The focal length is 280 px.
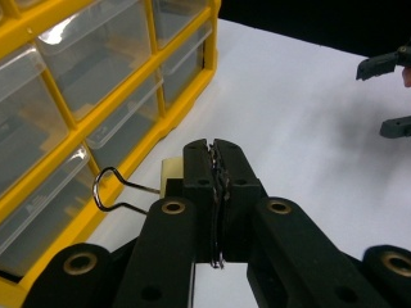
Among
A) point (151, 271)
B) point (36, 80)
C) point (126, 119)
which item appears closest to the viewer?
point (151, 271)

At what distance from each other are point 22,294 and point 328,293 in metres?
0.28

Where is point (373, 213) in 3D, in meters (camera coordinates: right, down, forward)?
(0.186, 0.067, 0.325)

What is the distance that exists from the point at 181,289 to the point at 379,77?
1.727ft

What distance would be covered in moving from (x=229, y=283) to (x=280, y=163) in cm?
16.1

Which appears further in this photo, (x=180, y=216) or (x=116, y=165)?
(x=116, y=165)

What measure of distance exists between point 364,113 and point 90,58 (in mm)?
380

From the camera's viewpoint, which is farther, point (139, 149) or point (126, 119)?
point (139, 149)

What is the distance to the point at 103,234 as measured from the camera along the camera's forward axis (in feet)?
0.97

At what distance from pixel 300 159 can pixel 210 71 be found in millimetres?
187

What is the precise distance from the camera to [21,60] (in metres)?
0.15

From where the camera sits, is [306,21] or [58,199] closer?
[58,199]

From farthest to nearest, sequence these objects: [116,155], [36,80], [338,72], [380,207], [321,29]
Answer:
[321,29], [338,72], [380,207], [116,155], [36,80]

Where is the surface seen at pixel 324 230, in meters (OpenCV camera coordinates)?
(0.128, 0.083, 0.311)

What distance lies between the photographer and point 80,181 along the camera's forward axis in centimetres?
26.5

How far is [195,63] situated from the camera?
39.6 cm

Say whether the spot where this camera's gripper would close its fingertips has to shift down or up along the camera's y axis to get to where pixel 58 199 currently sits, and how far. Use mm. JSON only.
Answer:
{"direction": "down", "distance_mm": 34}

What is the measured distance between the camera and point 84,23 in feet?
0.61

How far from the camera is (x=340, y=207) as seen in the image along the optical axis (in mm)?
329

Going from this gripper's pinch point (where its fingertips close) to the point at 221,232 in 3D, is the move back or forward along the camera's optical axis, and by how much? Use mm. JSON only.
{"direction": "back", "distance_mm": 28}

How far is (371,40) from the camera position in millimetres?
1167

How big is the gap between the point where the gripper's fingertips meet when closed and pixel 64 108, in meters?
0.15

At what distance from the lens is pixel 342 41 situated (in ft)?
4.03

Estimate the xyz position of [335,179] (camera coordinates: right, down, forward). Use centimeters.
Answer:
(15.7, 3.1, 35.1)

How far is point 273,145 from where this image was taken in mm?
379

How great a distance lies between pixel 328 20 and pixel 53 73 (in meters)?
1.28

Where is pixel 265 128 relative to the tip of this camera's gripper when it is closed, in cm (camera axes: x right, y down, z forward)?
(8.2, -4.2, 28.3)
